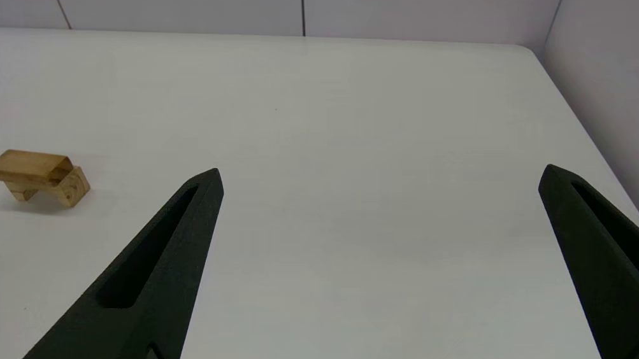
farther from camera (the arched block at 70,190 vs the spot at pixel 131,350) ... the arched block at 70,190
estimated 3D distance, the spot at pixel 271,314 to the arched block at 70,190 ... 22.8 cm
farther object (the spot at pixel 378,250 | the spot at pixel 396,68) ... the spot at pixel 396,68
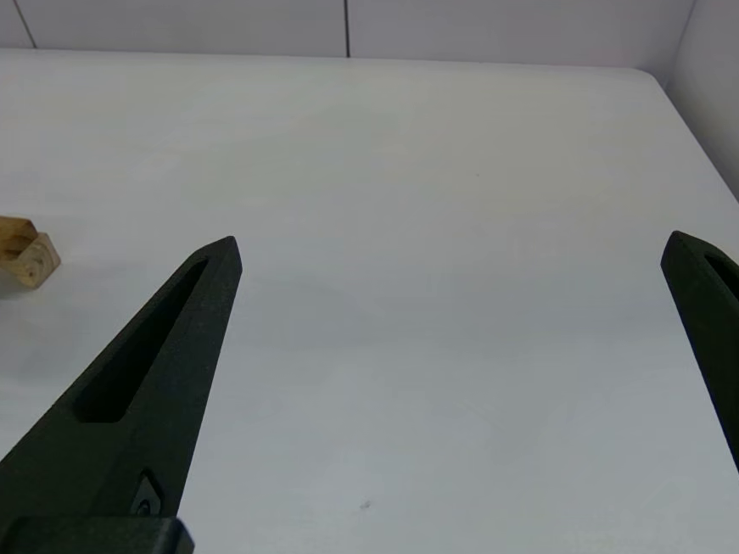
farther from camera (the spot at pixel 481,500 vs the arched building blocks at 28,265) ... the arched building blocks at 28,265
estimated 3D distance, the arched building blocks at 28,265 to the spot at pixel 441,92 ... 43.5 cm
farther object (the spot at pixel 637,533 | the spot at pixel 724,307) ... the spot at pixel 637,533
